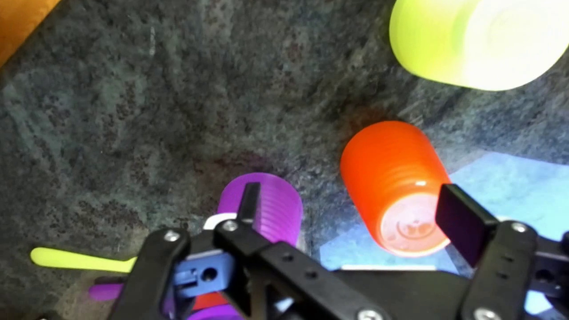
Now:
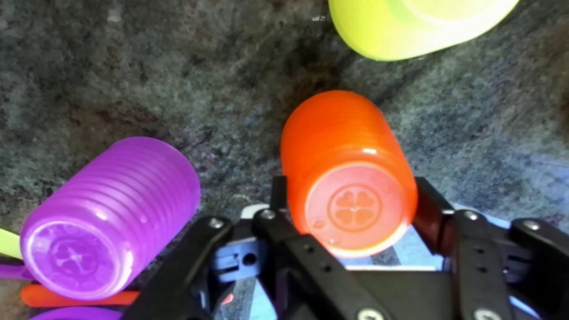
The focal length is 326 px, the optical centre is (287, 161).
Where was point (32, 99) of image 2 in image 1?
[165, 161]
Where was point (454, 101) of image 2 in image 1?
[508, 98]
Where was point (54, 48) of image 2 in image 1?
[176, 121]
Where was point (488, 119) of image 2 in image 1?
[541, 107]
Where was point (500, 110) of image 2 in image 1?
[551, 97]
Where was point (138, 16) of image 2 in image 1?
[238, 85]
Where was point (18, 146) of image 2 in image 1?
[158, 197]
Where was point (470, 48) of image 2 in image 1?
hidden
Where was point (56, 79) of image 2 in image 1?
[181, 143]
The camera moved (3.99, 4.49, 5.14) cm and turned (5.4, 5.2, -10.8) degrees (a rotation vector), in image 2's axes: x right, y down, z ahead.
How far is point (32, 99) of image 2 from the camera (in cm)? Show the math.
In image 1: (165, 161)
Lens distortion: small
Without the rotation = (165, 161) rotated by (-5.4, -5.2, 10.8) degrees = (129, 166)
Shift in x = 129 - 32 = 97 px
Pixels from centre = 129 - 287 = -158 px
Depth = (focal length × move right - pixels from centre × move ahead) / shift = (326 × 3.99 - (-158) × 5.14) / 97 = (1300.74 - (-812.12)) / 97 = 2112.86 / 97 = 21.8 cm
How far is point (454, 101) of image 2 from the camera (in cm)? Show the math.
In image 1: (508, 98)
Lens distortion: small
Without the rotation = (508, 98) rotated by (-5.4, -5.2, 10.8) degrees = (470, 169)
Shift in y = 169 - 101 = 68 px
Pixels from centre = 169 - 161 = 8 px
Depth = (focal length × move down - pixels from centre × move ahead) / shift = (326 × 4.49 - 8 × 5.14) / 68 = (1463.74 - 41.12) / 68 = 1422.62 / 68 = 20.9 cm
